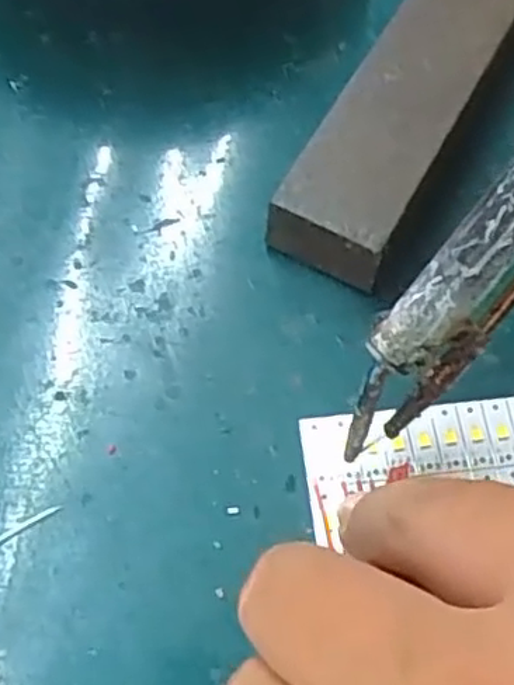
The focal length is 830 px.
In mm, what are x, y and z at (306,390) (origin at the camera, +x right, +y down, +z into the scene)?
(13, 12, 207)

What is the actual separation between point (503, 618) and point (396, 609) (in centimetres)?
1.4

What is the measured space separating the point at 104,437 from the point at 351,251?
7.6 cm

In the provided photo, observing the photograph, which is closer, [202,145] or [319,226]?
[319,226]

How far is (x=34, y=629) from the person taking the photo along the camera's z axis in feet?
0.592

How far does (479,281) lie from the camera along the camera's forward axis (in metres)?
0.164

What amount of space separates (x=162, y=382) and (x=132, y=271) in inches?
1.31

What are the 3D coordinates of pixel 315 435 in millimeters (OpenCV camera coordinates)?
(14, 23, 201)

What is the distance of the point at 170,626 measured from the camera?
182mm

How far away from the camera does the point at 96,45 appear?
0.258 meters

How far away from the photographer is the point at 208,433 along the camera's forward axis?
0.662 feet

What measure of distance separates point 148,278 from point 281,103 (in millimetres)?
71

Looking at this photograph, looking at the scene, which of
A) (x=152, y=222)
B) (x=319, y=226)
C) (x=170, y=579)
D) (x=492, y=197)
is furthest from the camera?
(x=152, y=222)

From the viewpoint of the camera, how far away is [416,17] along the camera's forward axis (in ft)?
0.785

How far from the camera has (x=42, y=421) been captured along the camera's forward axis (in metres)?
0.203

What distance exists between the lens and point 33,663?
177 millimetres

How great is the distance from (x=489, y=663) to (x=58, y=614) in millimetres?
113

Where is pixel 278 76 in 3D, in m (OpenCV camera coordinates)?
(0.007, -0.081, 0.252)

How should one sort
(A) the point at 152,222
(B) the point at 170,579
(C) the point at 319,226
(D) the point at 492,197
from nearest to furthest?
(D) the point at 492,197
(B) the point at 170,579
(C) the point at 319,226
(A) the point at 152,222

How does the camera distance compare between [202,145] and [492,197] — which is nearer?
[492,197]

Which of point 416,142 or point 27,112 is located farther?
point 27,112

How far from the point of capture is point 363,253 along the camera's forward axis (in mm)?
206

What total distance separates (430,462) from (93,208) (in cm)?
11.4
